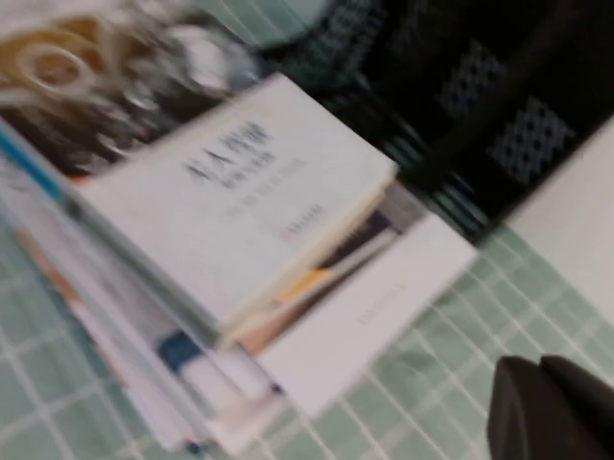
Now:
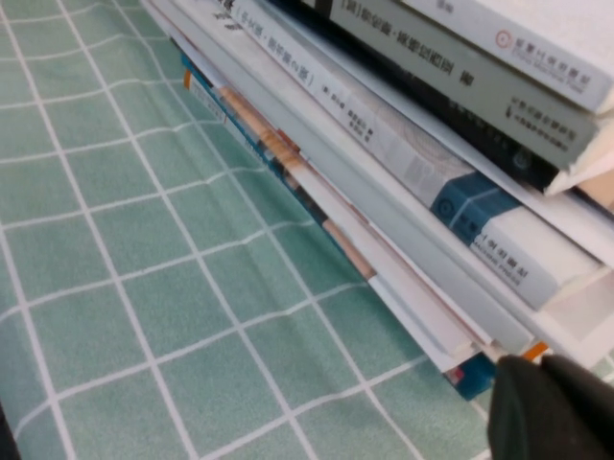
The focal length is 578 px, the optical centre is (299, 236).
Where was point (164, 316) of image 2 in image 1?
out of view
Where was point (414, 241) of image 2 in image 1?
[147, 370]
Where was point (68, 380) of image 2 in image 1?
out of view
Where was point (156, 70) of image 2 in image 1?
out of view
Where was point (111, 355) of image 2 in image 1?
out of view
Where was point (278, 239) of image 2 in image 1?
[71, 337]
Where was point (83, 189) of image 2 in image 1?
out of view
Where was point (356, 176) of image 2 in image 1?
[111, 323]
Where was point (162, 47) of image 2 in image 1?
out of view
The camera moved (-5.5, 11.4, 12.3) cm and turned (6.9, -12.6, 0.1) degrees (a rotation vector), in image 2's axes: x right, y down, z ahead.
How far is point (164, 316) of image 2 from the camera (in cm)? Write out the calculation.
In image 1: out of view, so can't triangulate
Depth ~ 24.3 cm
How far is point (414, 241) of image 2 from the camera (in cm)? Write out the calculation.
In image 1: (147, 370)
Lens distortion: small
With the camera's turn undone = (147, 370) rotated by (-6.9, 12.6, -0.1) degrees = (275, 440)
Parallax in y = 440 - 241 = 199 px
Pixels from centre = 440 - 236 = 204 px
Depth = (focal length * move down - pixels from centre * move ahead) / parallax = (578 * 11.4 - 204 * 12.3) / 199 = (6589.2 - 2509.2) / 199 = 4080 / 199 = 20.5 cm
